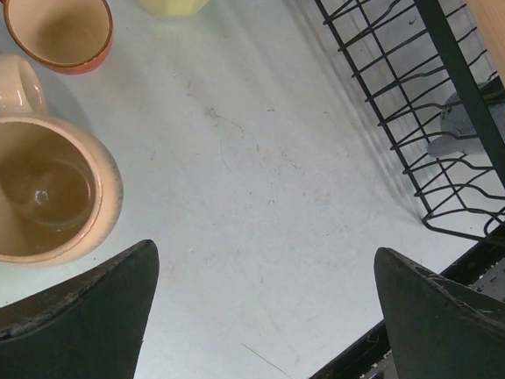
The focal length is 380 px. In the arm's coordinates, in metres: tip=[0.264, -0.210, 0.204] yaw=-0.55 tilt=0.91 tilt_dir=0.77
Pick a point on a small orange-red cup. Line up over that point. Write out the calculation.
Small orange-red cup: at (58, 27)
Where the gripper would land: (201, 230)
Offset right in the image ≈ -0.110 m
Offset up in the image ≈ 0.159 m
Image right, in the arm's axes = (cos(yaw), sin(yaw)) = (cos(-0.55), sin(-0.55)) = (0.853, -0.523)
Image up, in the arm's axes = (-sin(yaw), cos(yaw)) = (0.523, 0.853)
Move = offset right × image right + offset up × image up = -0.110 × (0.853, -0.523) + 0.159 × (0.523, 0.853) = (-0.011, 0.193) m
Target = tip + move = (0.264, -0.210) + (-0.011, 0.193) = (0.253, -0.017) m
Length of the move = √((-0.011)² + 0.193²) = 0.193 m
Lined up before the move (within 0.02 m)? 0.193 ≥ 0.02, so no
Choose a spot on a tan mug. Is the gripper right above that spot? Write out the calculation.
Tan mug: at (27, 182)
Where the gripper would land: (201, 230)
Offset right in the image ≈ -0.134 m
Offset up in the image ≈ 0.040 m
Image right, in the arm's axes = (cos(yaw), sin(yaw)) = (cos(-0.55), sin(-0.55)) = (0.853, -0.523)
Image up, in the arm's axes = (-sin(yaw), cos(yaw)) = (0.523, 0.853)
Move = offset right × image right + offset up × image up = -0.134 × (0.853, -0.523) + 0.040 × (0.523, 0.853) = (-0.093, 0.104) m
Target = tip + move = (0.264, -0.210) + (-0.093, 0.104) = (0.171, -0.106) m
Length of the move = √((-0.093)² + 0.104²) = 0.140 m
Lined up (within 0.02 m)? 0.140 ≥ 0.02, so no
